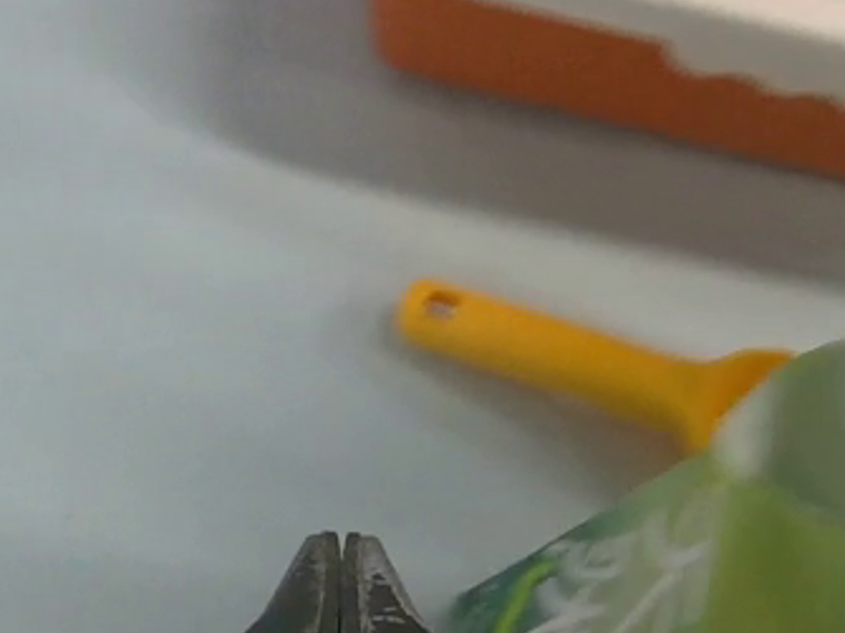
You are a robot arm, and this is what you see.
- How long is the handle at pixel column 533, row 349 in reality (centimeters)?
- 10.8 centimetres.
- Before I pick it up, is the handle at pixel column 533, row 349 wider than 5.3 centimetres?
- Nope.
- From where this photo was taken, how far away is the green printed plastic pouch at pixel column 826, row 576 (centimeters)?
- 15.9 centimetres.
